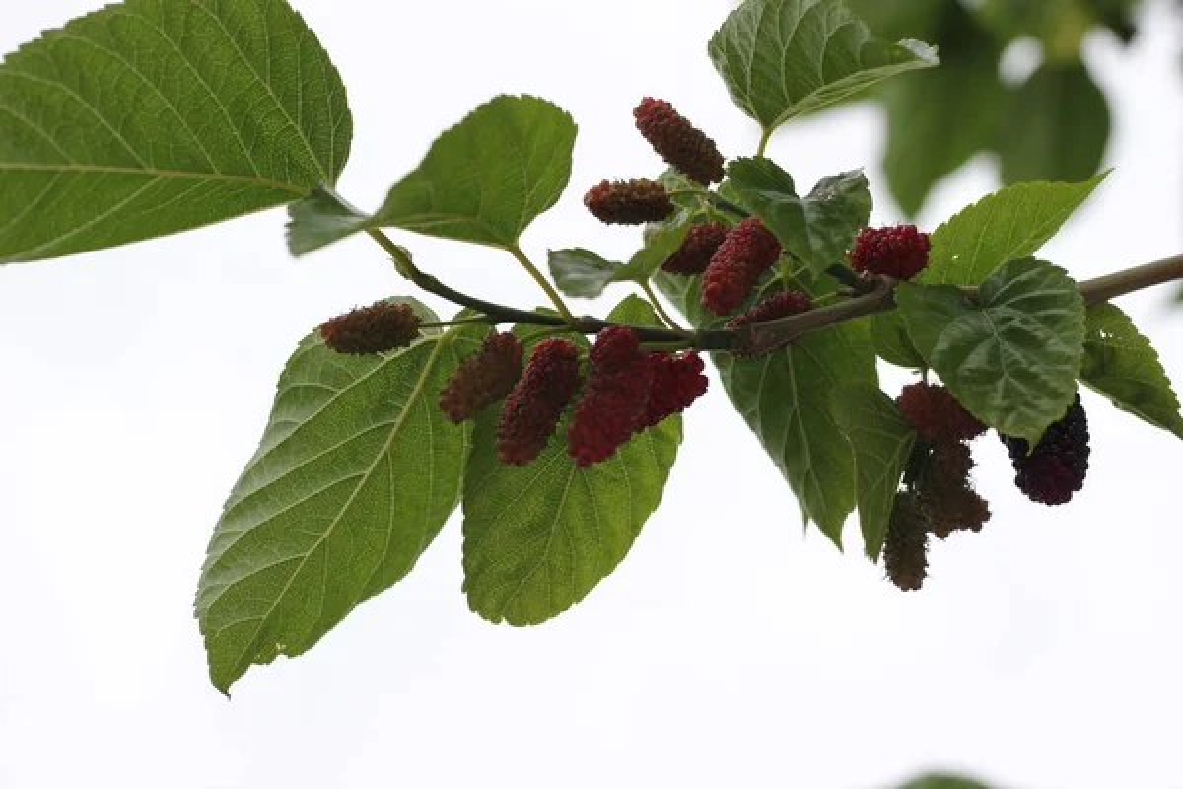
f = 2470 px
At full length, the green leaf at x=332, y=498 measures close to 89 mm.
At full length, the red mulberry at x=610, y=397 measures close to 27 mm.
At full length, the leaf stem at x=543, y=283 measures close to 19 mm.
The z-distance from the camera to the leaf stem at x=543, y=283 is 485 mm.
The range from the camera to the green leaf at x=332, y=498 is 523 mm.
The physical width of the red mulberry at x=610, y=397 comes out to 11 mm.
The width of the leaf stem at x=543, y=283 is 2 mm.
